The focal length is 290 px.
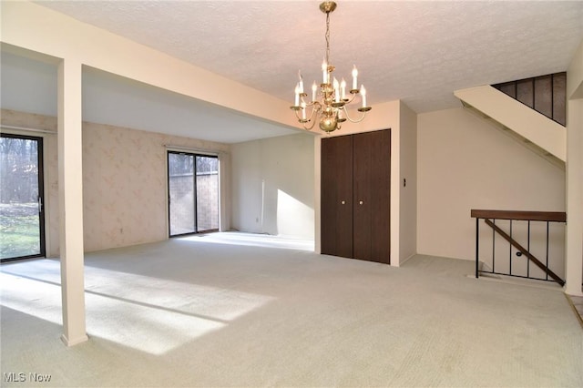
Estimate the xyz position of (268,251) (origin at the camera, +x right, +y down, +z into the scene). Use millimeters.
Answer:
(-434, 1081, 5371)

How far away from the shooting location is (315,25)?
2.30 meters

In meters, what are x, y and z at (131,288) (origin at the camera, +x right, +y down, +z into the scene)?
(-1.89, 1.11, 3.39)

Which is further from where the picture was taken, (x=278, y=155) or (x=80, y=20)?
(x=278, y=155)

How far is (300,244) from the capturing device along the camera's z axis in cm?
613

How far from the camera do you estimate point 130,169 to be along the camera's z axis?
240 inches

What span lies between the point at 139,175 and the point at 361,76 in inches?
201

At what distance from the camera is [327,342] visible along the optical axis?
2.18 metres

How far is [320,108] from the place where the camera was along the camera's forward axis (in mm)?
2496

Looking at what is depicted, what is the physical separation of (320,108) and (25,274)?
15.0 ft

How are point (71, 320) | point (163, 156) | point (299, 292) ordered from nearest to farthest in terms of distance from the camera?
point (71, 320) → point (299, 292) → point (163, 156)

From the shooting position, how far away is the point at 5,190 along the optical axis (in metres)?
4.71

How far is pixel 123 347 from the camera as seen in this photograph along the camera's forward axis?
6.95ft

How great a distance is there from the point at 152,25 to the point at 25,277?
3796 millimetres

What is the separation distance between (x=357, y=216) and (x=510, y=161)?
7.83 feet

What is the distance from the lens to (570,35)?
253cm

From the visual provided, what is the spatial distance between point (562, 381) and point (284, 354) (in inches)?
66.9

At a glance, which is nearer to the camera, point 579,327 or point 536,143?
point 579,327

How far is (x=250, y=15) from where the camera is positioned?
2182mm

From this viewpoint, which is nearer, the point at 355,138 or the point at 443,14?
the point at 443,14

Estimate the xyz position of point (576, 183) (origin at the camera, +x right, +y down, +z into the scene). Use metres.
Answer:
(3.06, -0.11, 3.09)

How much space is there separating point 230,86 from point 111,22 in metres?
1.39

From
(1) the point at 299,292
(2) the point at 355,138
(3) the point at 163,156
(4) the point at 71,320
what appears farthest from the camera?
(3) the point at 163,156
